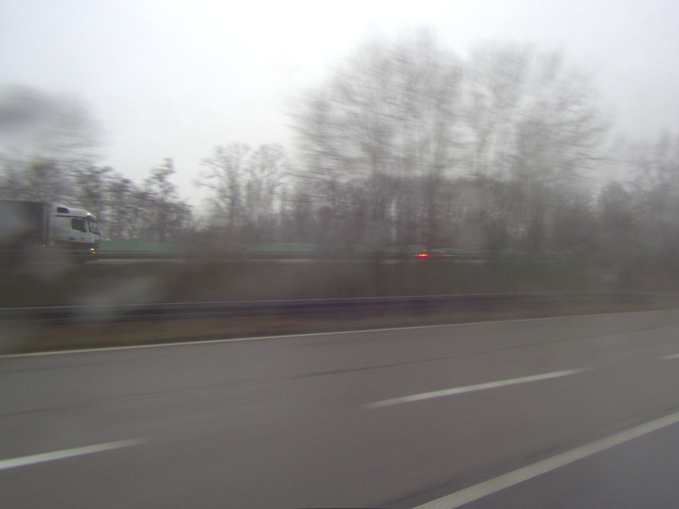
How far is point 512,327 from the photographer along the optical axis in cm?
917

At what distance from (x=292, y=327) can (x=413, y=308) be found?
371cm

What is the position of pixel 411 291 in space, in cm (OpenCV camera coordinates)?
(186, 92, 1080)

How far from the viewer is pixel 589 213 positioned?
23.0m

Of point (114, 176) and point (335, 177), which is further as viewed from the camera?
point (335, 177)

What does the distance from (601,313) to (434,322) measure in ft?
18.7

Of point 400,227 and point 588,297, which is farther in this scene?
point 400,227

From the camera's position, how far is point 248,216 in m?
19.9

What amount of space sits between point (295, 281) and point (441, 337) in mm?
18817

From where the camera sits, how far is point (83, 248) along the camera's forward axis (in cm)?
2442

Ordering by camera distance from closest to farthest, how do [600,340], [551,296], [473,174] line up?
1. [600,340]
2. [551,296]
3. [473,174]

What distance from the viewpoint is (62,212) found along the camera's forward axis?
61.4 feet

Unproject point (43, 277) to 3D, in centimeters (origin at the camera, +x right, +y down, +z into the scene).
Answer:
(-1371, 102, 1948)

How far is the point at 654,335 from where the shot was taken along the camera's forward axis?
27.2 ft

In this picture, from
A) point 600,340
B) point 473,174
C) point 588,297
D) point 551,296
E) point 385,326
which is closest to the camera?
point 600,340

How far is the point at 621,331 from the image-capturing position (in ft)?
28.2

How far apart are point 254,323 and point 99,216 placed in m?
14.7

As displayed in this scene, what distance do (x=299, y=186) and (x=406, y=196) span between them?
6.46m

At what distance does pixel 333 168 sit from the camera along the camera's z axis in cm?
2124

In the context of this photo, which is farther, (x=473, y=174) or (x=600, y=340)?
(x=473, y=174)

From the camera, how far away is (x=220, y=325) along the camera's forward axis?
27.9ft

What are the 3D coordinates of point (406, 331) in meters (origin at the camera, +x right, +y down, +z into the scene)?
(1.32, 1.46, 8.22)

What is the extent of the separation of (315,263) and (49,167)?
50.5ft
